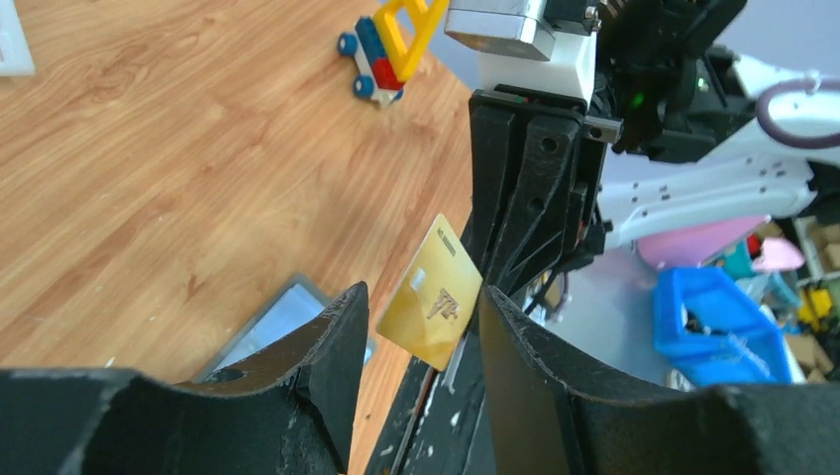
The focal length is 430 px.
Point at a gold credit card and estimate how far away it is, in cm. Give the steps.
Location: (427, 316)
Endpoints: (409, 350), (463, 249)
Size in pixels = √((463 - 409)² + (350 - 249)²) = 115 px
Real size ≈ 5.2 cm
Distance = focal length × real size / size in pixels = 430 × 5.2 / 115 = 19.4 cm
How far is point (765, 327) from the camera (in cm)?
78.2
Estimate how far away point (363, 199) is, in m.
0.477
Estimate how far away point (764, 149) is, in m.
0.336
